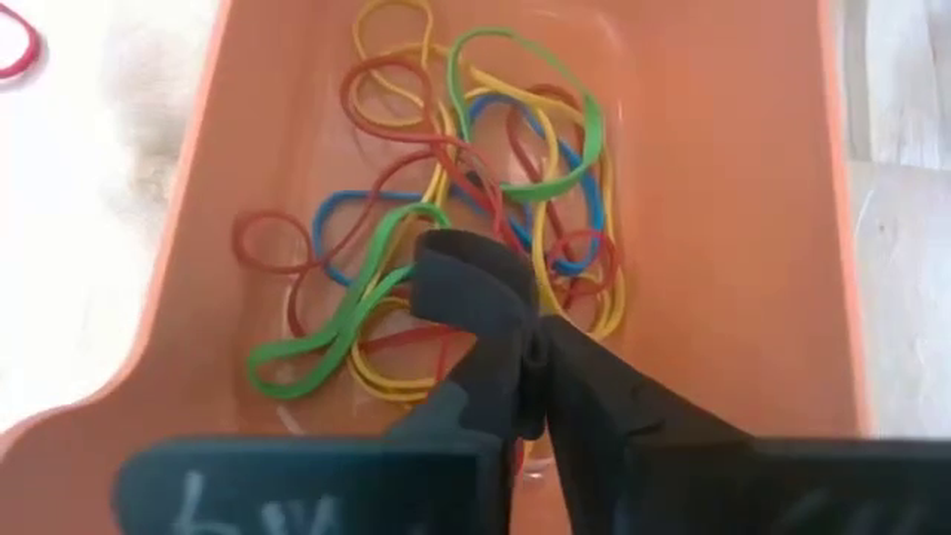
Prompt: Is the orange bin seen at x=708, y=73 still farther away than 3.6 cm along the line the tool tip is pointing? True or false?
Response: true

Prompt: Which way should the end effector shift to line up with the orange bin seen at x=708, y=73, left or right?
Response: right

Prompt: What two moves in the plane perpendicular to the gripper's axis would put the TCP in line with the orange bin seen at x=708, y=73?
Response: right by 6.1 cm, up by 6.0 cm

